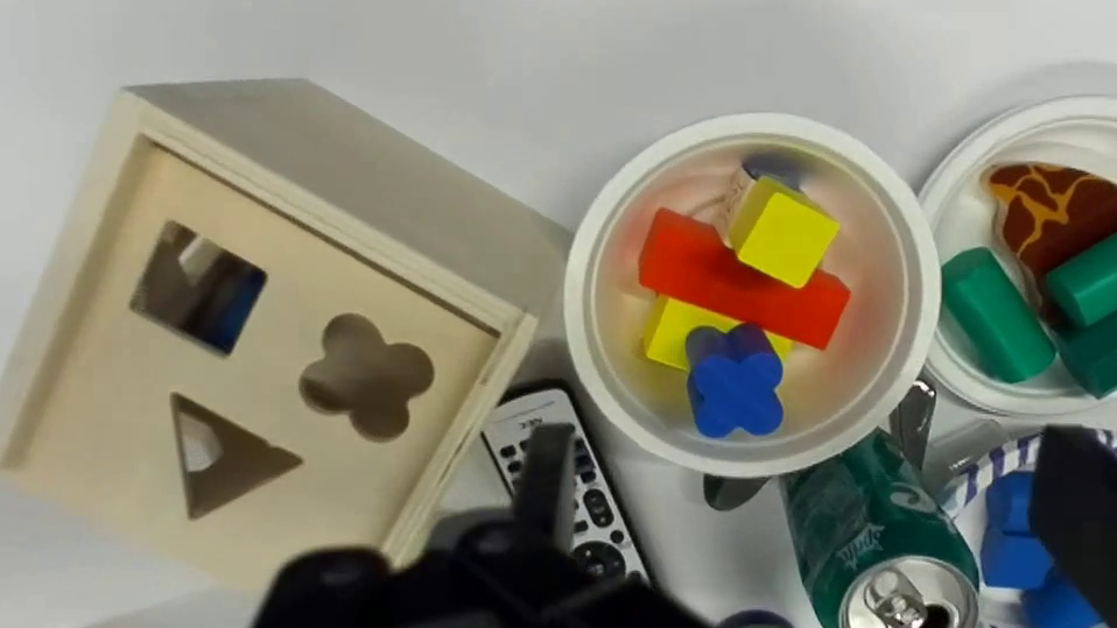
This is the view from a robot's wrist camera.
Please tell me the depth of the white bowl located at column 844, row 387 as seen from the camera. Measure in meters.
0.379 m.
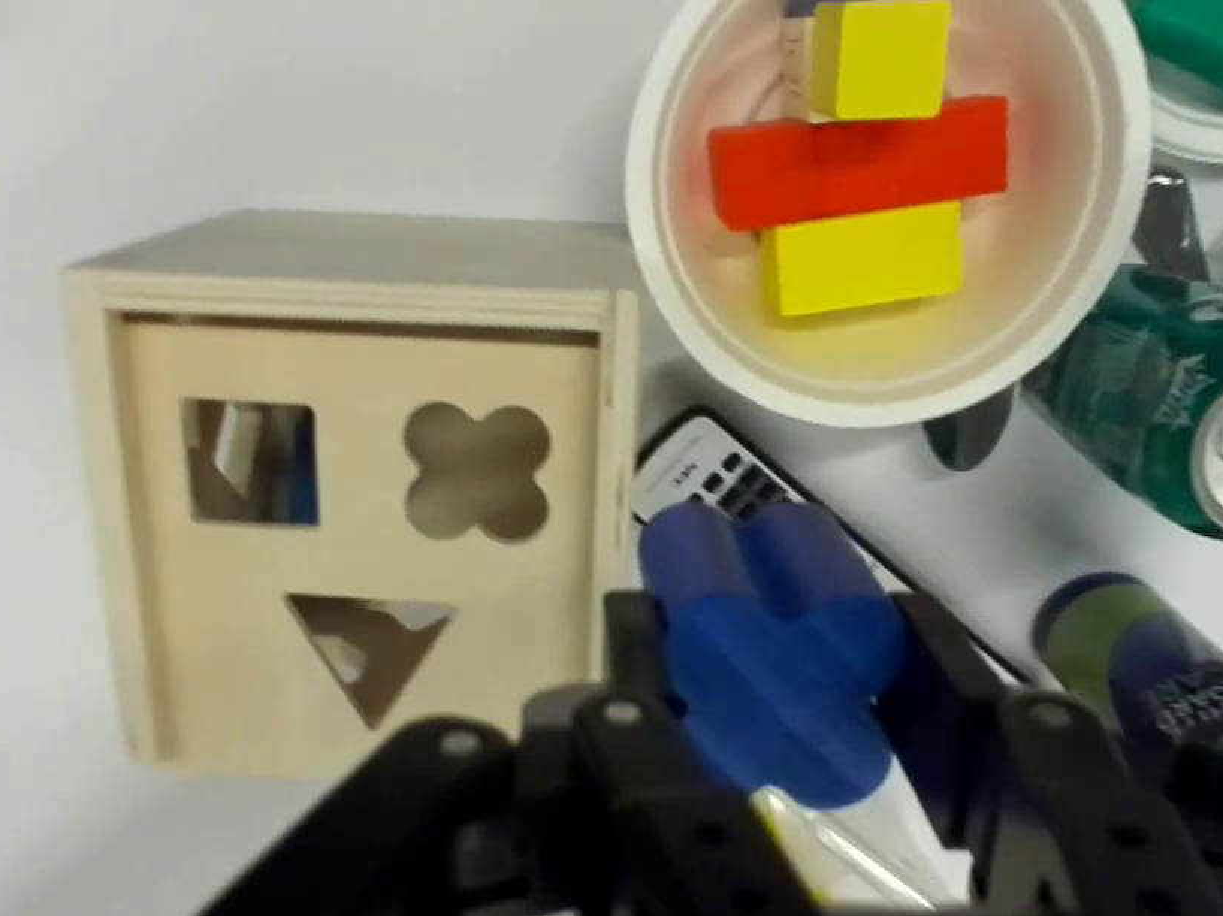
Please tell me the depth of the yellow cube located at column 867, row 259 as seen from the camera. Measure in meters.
0.354 m.
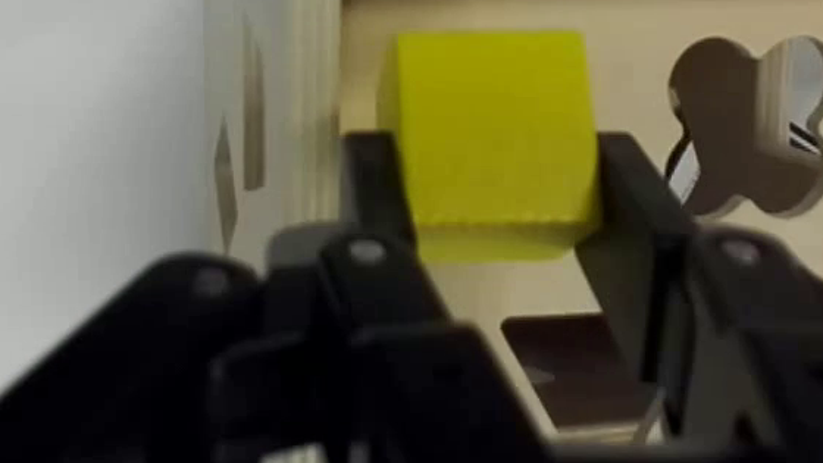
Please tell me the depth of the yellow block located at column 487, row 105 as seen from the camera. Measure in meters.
0.164 m.
